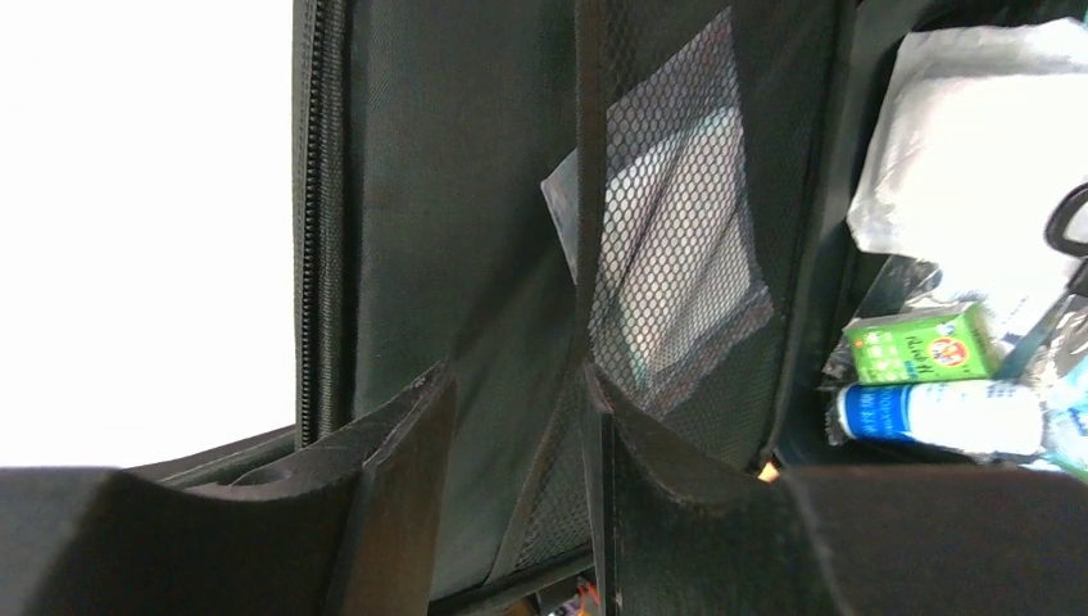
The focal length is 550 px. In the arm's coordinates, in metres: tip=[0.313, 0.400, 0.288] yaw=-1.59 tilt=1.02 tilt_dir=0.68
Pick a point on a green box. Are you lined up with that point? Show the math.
Green box: at (923, 345)
Going straight down, the gripper lands at: (700, 328)
Error right in the image ~ 0.050 m
Error up in the image ~ -0.019 m
Image right, in the arm's axes = (cos(yaw), sin(yaw)) = (cos(-1.59), sin(-1.59)) = (-0.019, -1.000)
Image up, in the arm's axes = (-sin(yaw), cos(yaw)) = (1.000, -0.019)
Move = error right * image right + error up * image up = 0.050 * (-0.019, -1.000) + (-0.019) * (1.000, -0.019) = (-0.020, -0.050) m
Goal = tip + move = (0.313, 0.400) + (-0.020, -0.050) = (0.293, 0.350) m
Length of the move = sqrt((-0.020)**2 + (-0.050)**2) = 0.054 m
Lined up (within 0.02 m)? 0.054 >= 0.02, so no
